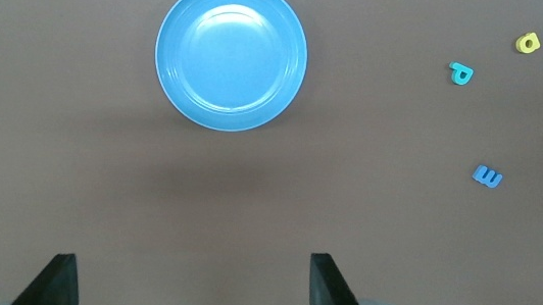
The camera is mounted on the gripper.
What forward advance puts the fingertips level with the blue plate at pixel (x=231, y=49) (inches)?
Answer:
14.8 inches.
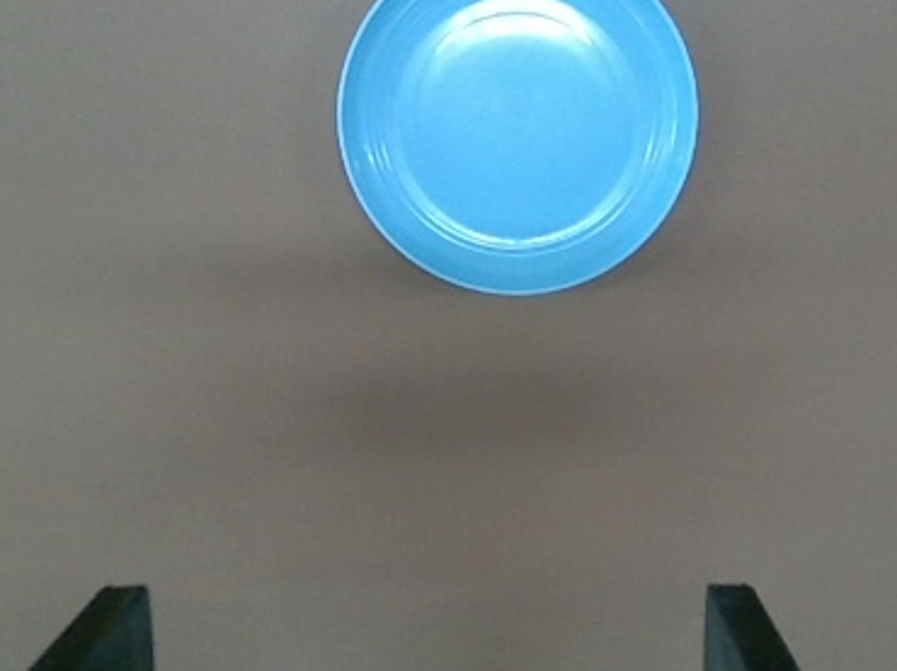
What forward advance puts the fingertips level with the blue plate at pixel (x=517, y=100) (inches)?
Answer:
14.8 inches.
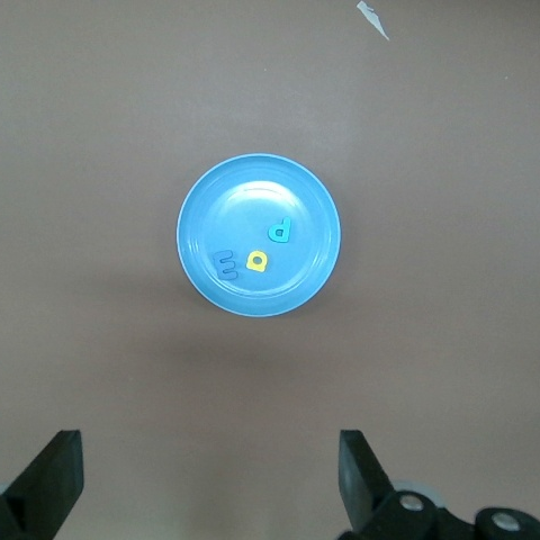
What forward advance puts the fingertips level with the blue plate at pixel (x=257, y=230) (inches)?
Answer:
15.2 inches.
